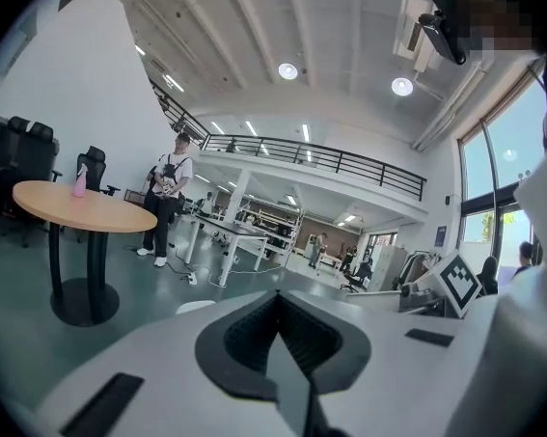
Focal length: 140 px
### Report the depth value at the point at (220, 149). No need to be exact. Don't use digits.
Five hundred two centimetres.

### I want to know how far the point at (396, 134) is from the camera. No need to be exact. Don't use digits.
Three hundred eighteen centimetres.

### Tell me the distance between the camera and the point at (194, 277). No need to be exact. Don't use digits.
One hundred fifty-five centimetres.

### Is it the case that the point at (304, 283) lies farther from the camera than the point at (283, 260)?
No.

